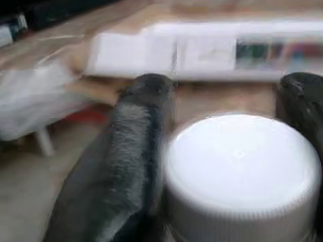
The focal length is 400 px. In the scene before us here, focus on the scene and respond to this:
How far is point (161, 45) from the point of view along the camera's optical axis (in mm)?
435

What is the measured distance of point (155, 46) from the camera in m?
0.43

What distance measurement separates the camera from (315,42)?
390mm

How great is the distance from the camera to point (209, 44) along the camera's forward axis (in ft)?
1.38

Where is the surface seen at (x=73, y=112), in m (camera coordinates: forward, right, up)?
(0.416, -0.090, 0.008)

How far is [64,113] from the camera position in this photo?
415 millimetres

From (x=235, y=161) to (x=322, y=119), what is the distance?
1.7 cm

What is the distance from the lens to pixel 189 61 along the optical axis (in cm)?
41.2

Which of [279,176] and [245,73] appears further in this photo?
[245,73]

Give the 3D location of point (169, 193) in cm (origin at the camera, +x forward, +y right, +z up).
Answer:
(6.7, 0.1, -1.2)

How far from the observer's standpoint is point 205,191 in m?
0.06

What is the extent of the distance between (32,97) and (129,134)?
395 millimetres

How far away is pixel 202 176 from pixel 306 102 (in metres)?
0.03

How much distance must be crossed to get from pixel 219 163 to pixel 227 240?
0.01 metres

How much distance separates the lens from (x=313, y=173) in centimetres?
6.4

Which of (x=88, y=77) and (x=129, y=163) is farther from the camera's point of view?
(x=88, y=77)

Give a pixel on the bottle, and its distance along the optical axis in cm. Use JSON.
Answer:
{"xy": [242, 206], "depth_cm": 6.0}
